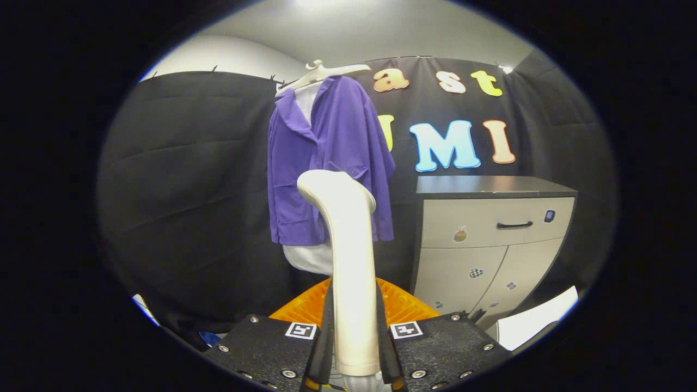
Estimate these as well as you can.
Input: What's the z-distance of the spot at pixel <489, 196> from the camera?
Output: The spot at pixel <489, 196> sits about 31.6 centimeters away.
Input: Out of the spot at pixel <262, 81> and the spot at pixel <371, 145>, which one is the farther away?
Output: the spot at pixel <262, 81>
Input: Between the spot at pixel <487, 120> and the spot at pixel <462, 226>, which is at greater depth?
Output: The spot at pixel <487, 120> is farther.
